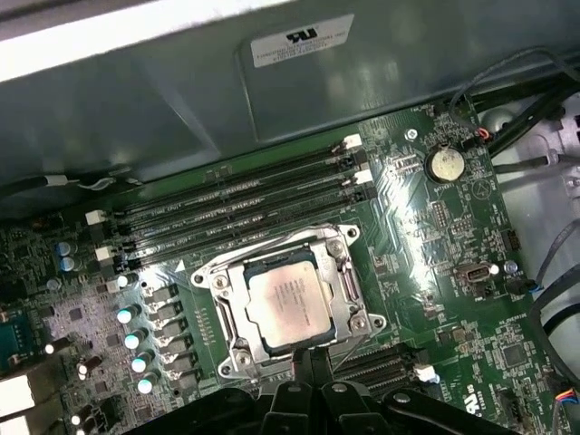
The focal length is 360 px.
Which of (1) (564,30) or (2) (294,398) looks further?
(1) (564,30)

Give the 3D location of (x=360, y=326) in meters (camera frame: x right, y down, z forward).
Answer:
(0.042, 0.061, 0.209)

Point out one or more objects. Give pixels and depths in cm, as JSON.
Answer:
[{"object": "cpu", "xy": [288, 295], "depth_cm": 20.6}, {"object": "socket", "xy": [349, 273], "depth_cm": 21.0}]

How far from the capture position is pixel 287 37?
10.1 cm

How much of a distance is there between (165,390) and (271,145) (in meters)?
0.159

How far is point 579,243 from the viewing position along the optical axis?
9.18 inches

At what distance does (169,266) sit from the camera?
21.3 cm

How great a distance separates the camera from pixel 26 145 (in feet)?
0.409

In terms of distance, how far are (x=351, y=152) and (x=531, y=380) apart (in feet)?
0.586

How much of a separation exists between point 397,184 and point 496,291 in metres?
0.090

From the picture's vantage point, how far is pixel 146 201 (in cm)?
21.1

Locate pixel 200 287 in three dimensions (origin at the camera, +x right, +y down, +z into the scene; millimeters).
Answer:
(-52, 39, 213)

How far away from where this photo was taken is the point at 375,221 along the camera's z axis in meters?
0.217

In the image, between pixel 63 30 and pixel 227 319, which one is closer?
pixel 63 30

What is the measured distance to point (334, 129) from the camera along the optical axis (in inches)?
8.49

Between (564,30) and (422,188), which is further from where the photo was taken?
(422,188)

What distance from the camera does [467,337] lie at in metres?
0.216

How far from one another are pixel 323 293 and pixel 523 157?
16.4 cm
